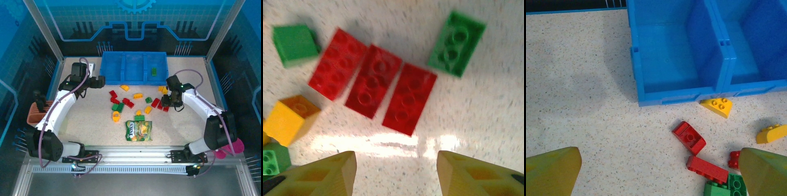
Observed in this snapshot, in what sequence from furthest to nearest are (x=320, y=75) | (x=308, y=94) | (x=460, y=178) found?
(x=308, y=94) → (x=320, y=75) → (x=460, y=178)

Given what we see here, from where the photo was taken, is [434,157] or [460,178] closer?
[460,178]

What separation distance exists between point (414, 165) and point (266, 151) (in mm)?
170

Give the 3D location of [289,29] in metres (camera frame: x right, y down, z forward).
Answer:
(-0.096, -0.064, 0.145)

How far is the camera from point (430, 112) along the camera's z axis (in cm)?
17.1

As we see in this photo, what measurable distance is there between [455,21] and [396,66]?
65 mm

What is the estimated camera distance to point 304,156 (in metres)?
0.20

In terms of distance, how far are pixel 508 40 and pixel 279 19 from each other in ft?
0.75

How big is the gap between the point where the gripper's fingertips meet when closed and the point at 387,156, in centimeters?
10.0

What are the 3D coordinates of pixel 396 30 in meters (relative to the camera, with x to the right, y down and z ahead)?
(0.002, -0.068, 0.157)

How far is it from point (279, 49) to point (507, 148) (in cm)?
25.1

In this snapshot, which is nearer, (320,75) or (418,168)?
(320,75)

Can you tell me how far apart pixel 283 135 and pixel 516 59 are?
0.24 m

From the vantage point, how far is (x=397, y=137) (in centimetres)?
18.0

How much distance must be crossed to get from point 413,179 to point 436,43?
0.15 meters

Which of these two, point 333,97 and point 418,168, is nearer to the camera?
point 333,97

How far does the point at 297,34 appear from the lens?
0.15m

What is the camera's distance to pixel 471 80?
160 mm

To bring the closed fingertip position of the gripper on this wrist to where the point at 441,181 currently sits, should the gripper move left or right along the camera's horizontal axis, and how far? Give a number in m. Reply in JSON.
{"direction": "right", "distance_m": 0.025}

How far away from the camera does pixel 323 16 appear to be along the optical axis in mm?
160

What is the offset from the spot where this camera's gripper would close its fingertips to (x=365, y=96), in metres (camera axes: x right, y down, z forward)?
(-0.028, -0.038, 0.060)

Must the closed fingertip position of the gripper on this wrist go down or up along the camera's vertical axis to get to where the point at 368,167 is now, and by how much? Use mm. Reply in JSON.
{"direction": "down", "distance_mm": 47}

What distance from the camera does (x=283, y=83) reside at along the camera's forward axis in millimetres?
179

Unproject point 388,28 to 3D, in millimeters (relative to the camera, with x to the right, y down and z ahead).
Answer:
(-5, -70, 157)

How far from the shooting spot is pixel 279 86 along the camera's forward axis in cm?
18.0

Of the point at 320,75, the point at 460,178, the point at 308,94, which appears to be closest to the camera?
the point at 460,178

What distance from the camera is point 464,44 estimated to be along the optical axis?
138 millimetres
